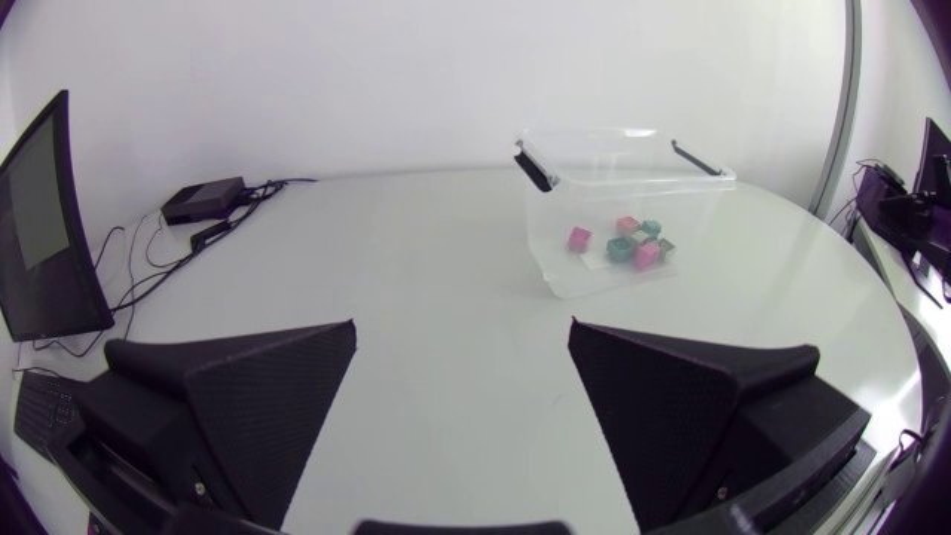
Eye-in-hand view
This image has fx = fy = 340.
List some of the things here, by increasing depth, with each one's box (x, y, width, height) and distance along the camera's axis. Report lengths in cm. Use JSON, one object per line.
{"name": "clear plastic bin", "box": [516, 129, 220, 168], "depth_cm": 31.2}
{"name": "pink cube", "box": [617, 217, 23, 19], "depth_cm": 36.3}
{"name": "pink cube", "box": [568, 227, 23, 27], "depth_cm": 37.6}
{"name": "green cube", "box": [606, 238, 28, 25], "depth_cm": 40.0}
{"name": "pink cube", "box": [634, 242, 27, 28], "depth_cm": 41.6}
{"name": "black box device", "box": [162, 177, 83, 49], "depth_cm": 62.3}

